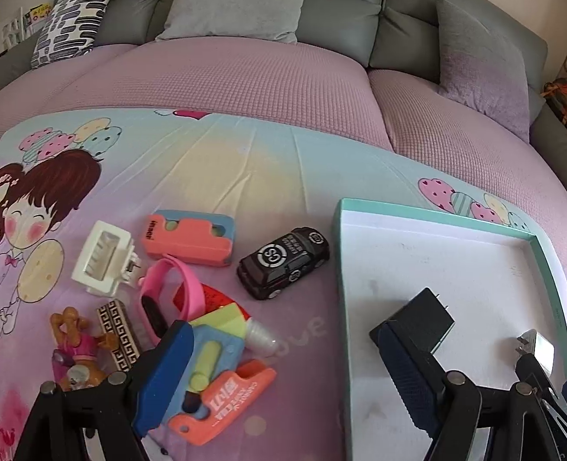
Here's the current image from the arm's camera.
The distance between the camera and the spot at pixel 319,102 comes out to 39.4 cm.
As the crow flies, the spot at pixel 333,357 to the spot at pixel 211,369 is 8.4 cm.
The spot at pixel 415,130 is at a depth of 41.9 cm.
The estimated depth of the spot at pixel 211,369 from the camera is 12.8 cm.
